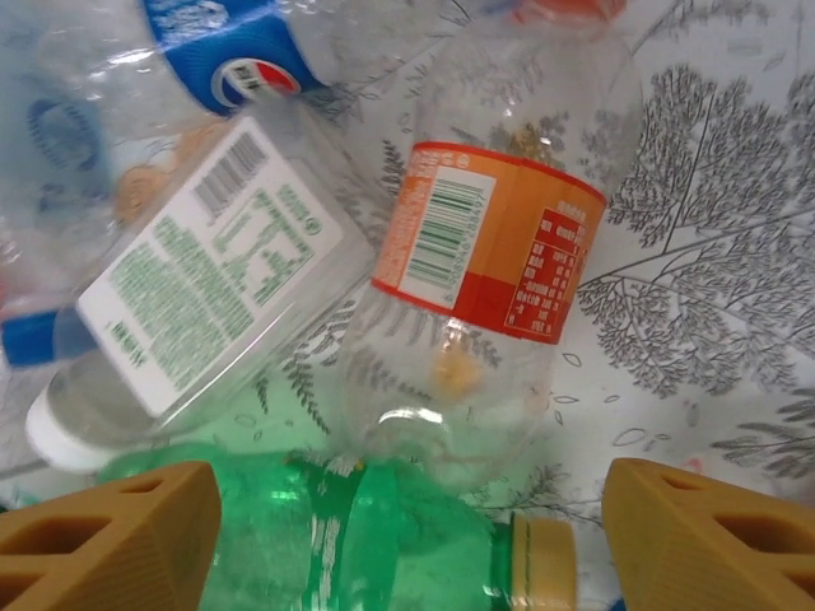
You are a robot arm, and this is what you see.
(1) Is the Euclidean distance from the gripper fingertips to the orange-label bottle at pixel <490, 242> at most 3.9 inches? Answer yes or no.
Solution: yes
(2) camera frame: the location of the green bottle at pixel <357, 547> relative to the orange-label bottle at pixel <490, 242>, as left/right, up/down, forward/back distances? (Unit: inches)
Solution: 1.3 inches left, 3.2 inches down, 0.7 inches forward
